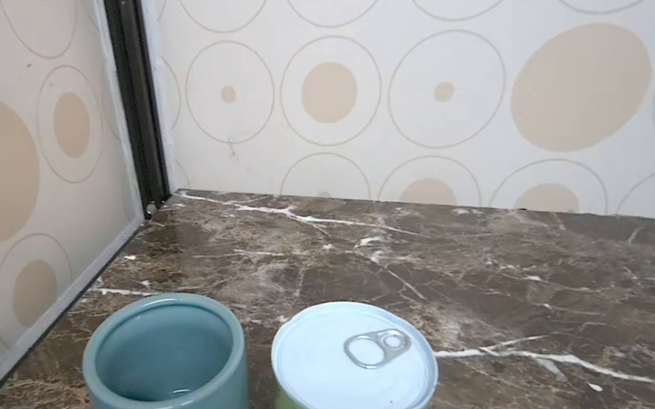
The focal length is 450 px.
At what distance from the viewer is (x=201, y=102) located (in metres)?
0.525

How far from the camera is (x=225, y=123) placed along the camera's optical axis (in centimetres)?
53.1

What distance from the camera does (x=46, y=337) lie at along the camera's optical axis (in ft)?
0.964

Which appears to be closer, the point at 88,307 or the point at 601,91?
the point at 88,307

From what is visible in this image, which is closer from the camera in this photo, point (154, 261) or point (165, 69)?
point (154, 261)

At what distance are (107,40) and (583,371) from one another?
495 mm

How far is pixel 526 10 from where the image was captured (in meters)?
0.470

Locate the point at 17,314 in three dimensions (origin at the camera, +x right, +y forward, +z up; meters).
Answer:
(-0.265, 0.337, -0.087)

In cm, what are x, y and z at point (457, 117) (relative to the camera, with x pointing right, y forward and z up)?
(12.2, 51.0, 7.9)

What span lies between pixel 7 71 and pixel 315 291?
11.70 inches

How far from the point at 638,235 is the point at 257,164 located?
0.359 meters

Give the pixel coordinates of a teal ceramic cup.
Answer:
(168, 401)

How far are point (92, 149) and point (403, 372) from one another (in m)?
0.387

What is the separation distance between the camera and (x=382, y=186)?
21.35 inches

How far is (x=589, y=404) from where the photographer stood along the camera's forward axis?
28.5cm

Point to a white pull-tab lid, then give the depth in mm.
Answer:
(354, 408), 190 mm

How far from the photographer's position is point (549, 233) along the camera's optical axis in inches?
17.76

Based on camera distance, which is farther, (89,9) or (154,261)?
(89,9)

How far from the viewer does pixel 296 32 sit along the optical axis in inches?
19.26
